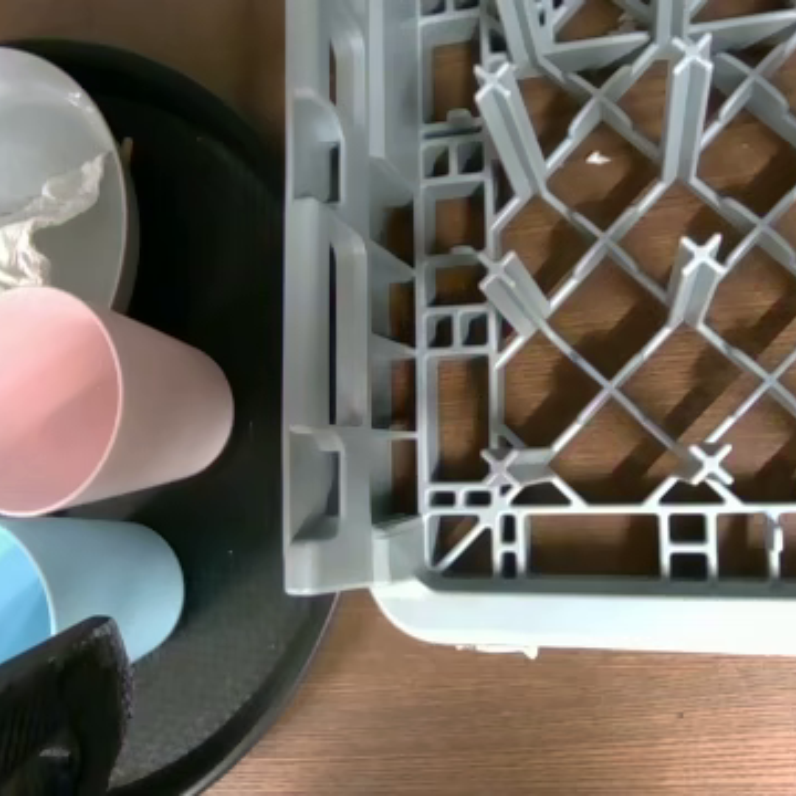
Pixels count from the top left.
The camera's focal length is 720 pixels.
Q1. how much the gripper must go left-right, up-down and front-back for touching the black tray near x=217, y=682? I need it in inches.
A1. 4.2 inches left / 6.7 inches down / 6.2 inches forward.

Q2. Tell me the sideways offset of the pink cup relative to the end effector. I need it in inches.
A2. 5.8 inches left.

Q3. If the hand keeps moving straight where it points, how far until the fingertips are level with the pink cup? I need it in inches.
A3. 6.9 inches.

